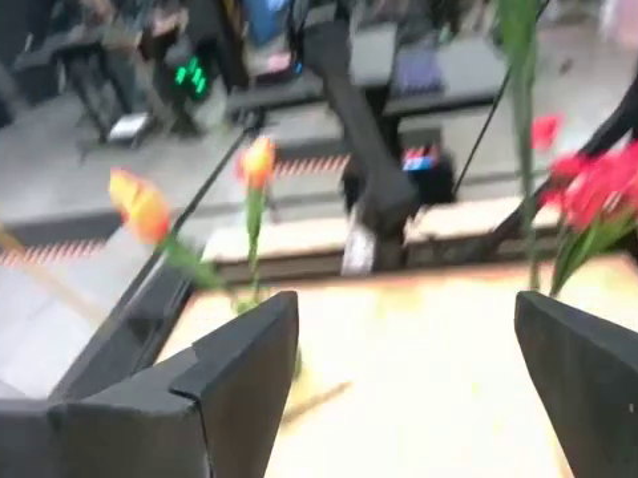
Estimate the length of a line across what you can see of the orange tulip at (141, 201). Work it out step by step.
Actual size ≈ 3.6 cm
Opposite edges: (124, 217), (156, 189)
Size in the image = √((156 − 124)² + (217 − 189)²) = 43 px
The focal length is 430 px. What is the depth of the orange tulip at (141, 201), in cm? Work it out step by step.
Depth = focal length × actual size / size in the image = 430 × 3.6 / 43 = 36.0 cm
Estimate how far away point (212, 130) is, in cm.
415.1
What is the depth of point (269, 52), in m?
1.216
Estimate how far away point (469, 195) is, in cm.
251.9
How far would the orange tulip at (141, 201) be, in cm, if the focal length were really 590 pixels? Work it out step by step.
Depth = focal length × actual size / size in the image = 590 × 3.6 / 43 = 49.4 cm
